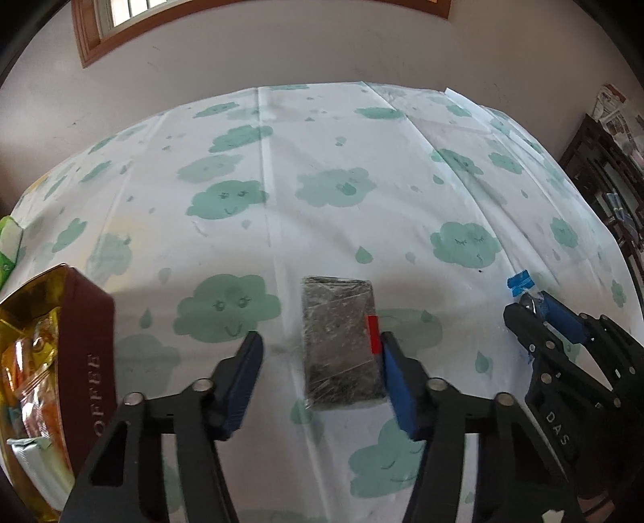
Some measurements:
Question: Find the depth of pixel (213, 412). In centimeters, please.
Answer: Looking through the camera, pixel (213, 412) is about 6.4 cm away.

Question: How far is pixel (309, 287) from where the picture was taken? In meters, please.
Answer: From where the picture was taken, pixel (309, 287) is about 0.117 m away.

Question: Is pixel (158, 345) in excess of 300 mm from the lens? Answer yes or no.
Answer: no

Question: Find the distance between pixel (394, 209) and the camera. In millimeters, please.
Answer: Along the camera's viewing axis, pixel (394, 209) is 180 mm out.

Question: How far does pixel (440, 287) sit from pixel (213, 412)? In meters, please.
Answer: A string stretched from pixel (213, 412) to pixel (440, 287) would measure 0.145 m.

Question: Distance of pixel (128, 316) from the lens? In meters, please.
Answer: In camera coordinates, pixel (128, 316) has a depth of 0.132 m.

